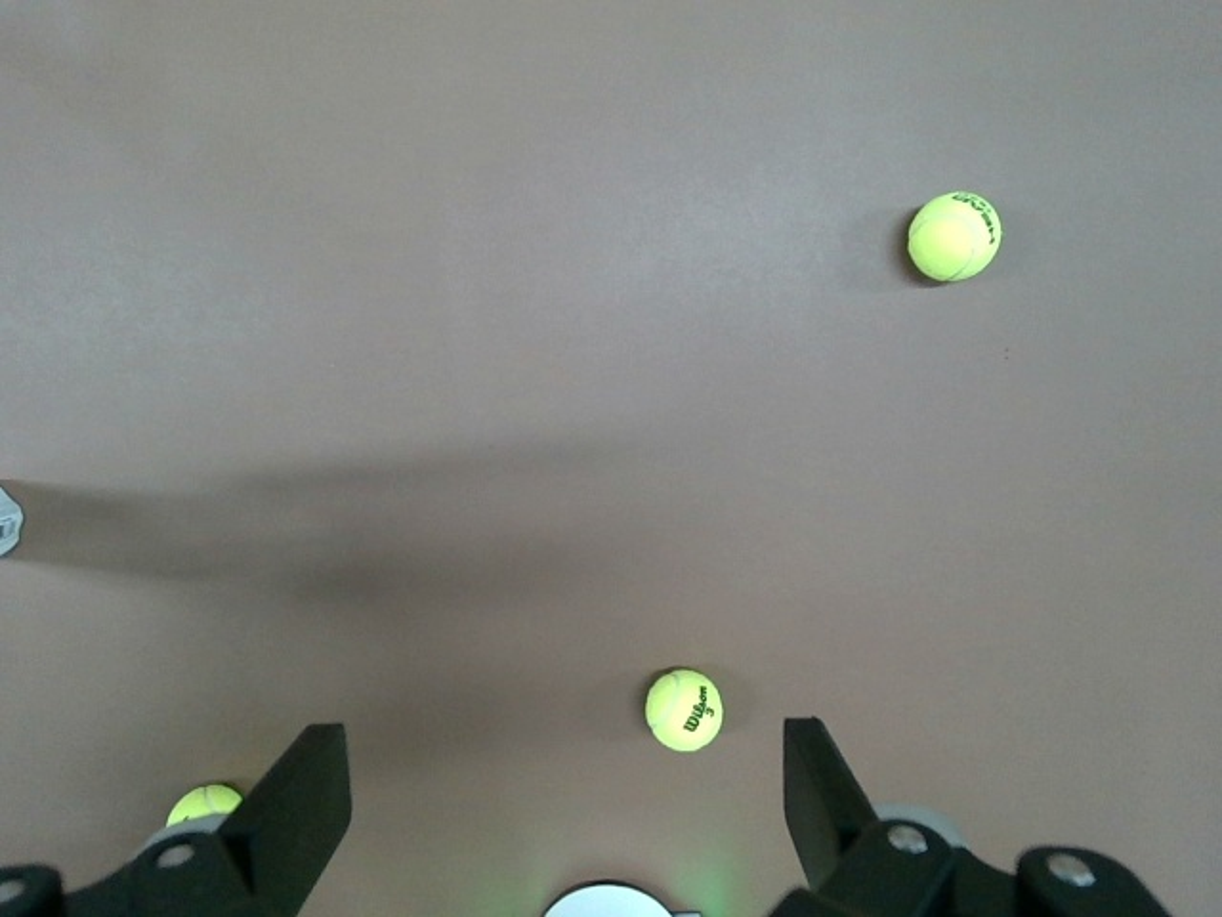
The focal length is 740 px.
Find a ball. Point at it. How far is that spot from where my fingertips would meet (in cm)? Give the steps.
Where the fingertips would meet: pixel (566, 730), depth ~ 16.4 cm
Ball: pixel (957, 228), depth ~ 55.6 cm
Ahead = object depth - fingertip depth = 55.6 - 16.4 = 39.2 cm
Right of the fingertips ~ 27.0 cm
Down from the fingertips ~ -23.7 cm
Distance = sqrt(ahead**2 + right**2 + down**2) = sqrt(39.2**2 + 27.0**2 + (-23.7)**2) = 53.2 cm
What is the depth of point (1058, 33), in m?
0.582
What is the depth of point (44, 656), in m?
0.698
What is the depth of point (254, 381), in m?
0.647
